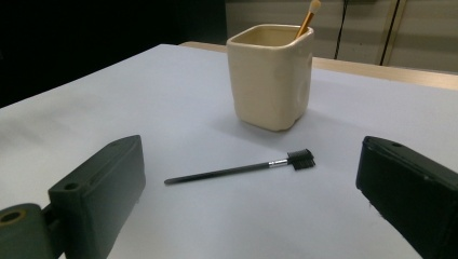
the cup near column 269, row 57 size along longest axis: 13.6 cm.
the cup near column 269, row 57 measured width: 9.7 cm.
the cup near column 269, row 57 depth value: 23.8 cm.
